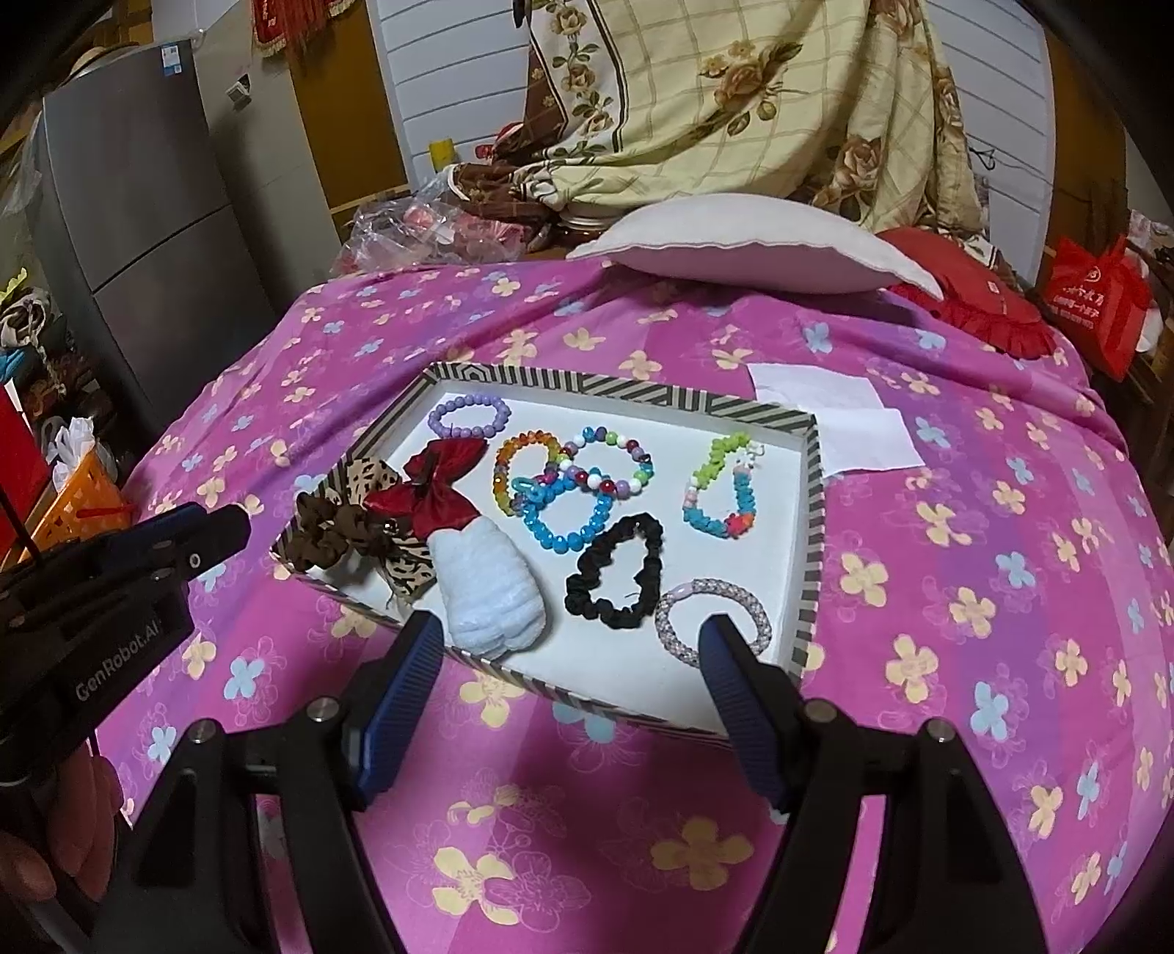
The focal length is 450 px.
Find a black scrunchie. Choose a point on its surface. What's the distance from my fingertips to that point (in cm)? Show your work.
Where the fingertips would meet: pixel (570, 625), depth ≈ 12.9 cm
Black scrunchie: pixel (596, 555), depth ≈ 25.9 cm
Ahead = object depth - fingertip depth = 25.9 - 12.9 = 13.0 cm
Right of the fingertips ≈ 1.6 cm
Down from the fingertips ≈ -0.6 cm
Distance = sqrt(ahead^2 + right^2 + down^2) = sqrt(13.0^2 + 1.6^2 + (-0.6)^2) = 13.1 cm
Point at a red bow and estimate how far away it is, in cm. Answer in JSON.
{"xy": [430, 501], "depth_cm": 28.8}
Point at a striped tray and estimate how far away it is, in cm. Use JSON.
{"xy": [409, 409], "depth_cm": 37.6}
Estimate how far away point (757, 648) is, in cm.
21.6
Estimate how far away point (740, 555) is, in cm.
25.8
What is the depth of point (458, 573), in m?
0.23
